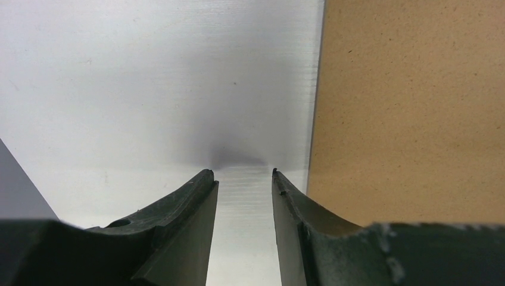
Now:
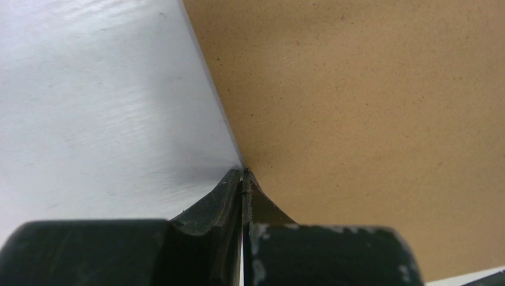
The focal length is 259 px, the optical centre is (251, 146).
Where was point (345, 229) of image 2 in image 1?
on the gripper
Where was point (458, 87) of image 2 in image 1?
out of view
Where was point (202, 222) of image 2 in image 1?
on the gripper
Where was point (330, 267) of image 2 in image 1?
on the gripper
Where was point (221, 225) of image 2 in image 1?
on the gripper
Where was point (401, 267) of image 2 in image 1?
on the gripper
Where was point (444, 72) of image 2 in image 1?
out of view
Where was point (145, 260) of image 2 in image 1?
on the gripper
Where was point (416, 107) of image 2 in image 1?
out of view
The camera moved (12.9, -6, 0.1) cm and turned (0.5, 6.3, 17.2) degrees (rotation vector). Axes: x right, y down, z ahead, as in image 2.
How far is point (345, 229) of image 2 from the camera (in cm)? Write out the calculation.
Match in image 1: it moves with the camera, so can't triangulate
Depth: about 3.3 cm
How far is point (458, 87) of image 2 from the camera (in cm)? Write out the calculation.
Match in image 1: out of view, so can't triangulate
Depth: about 13.9 cm
